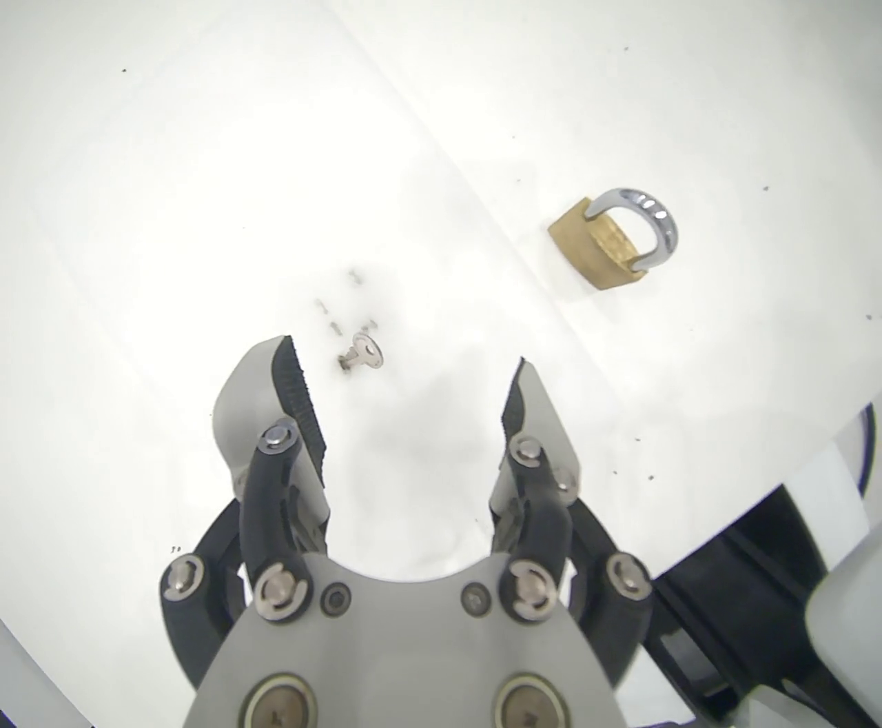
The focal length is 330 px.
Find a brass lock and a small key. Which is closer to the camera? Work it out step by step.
Brass lock: pixel (589, 238), depth ≈ 15.1 cm
Small key: pixel (362, 352), depth ≈ 17.9 cm
Comparison: 15.1 < 17.9
Closer: brass lock
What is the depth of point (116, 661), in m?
0.197
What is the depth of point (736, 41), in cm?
16.7
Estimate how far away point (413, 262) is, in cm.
17.7
